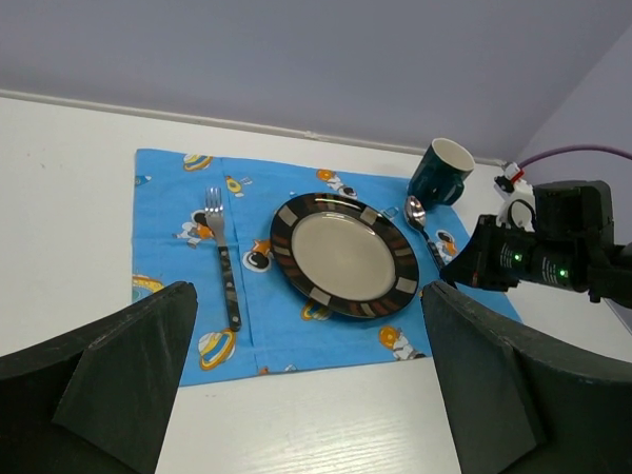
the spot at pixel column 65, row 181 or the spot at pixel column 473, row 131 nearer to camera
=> The spot at pixel column 65, row 181
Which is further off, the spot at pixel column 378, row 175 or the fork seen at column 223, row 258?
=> The spot at pixel column 378, row 175
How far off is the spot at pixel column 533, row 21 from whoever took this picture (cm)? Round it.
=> 74 centimetres
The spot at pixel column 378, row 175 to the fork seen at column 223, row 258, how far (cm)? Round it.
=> 38 centimetres
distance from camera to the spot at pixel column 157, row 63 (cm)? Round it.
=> 63 centimetres
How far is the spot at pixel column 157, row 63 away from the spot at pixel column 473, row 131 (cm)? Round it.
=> 66 centimetres
